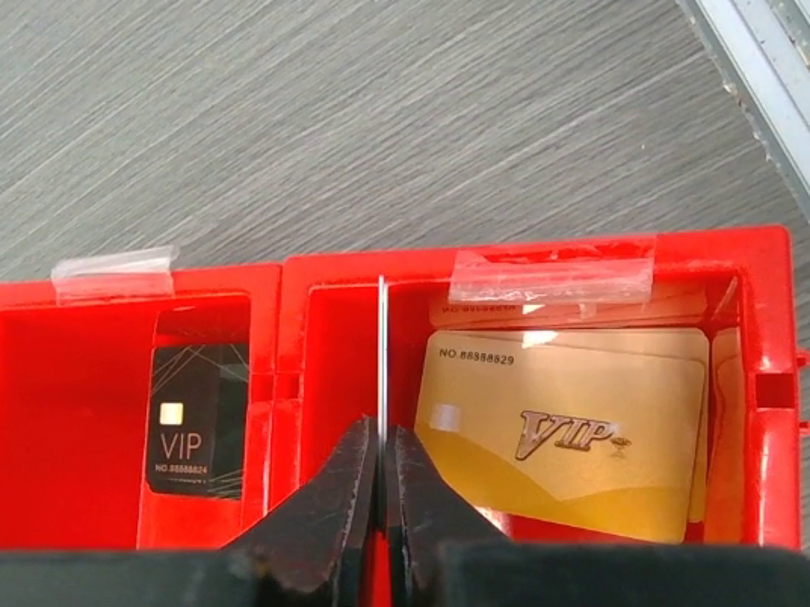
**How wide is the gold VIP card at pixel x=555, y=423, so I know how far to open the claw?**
Maybe 5.6 centimeters.

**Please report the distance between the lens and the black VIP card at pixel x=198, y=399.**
About 26.0 centimeters from the camera.

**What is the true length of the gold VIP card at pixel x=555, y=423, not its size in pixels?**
around 8.5 centimeters

